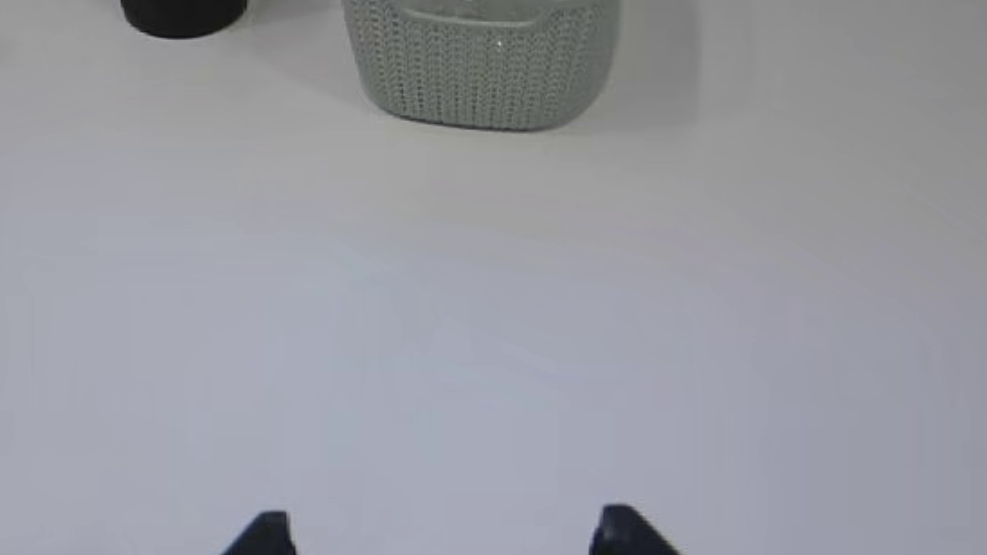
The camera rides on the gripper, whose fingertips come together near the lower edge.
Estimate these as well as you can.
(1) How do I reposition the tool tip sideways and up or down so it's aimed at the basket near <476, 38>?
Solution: Right: 27 mm / up: 30 mm.
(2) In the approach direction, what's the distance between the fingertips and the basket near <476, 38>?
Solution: 376 mm.
